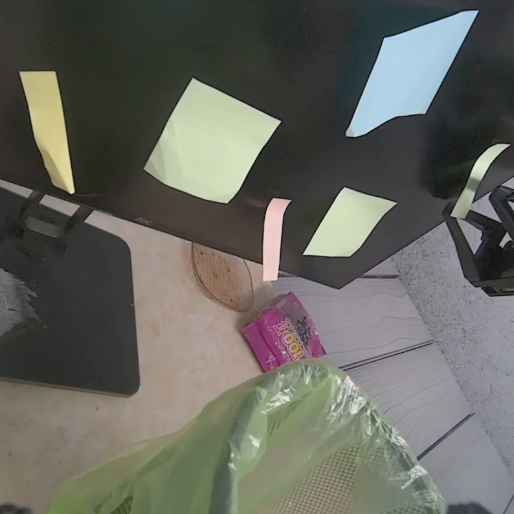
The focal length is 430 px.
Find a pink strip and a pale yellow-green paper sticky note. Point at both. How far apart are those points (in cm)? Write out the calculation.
Pink strip: pixel (272, 225), depth ≈ 40.2 cm
Pale yellow-green paper sticky note: pixel (217, 134), depth ≈ 30.8 cm
Offset in the image plane ≈ 7.4 cm
Depth offset = 40.2 − 30.8 = 9.4 cm
Distance = √(offset in the image plane² + depth offset²) = √(7.4² + 9.4²) = 12.0 cm
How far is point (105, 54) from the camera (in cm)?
24.6
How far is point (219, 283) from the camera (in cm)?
69.9
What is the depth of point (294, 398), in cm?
27.3
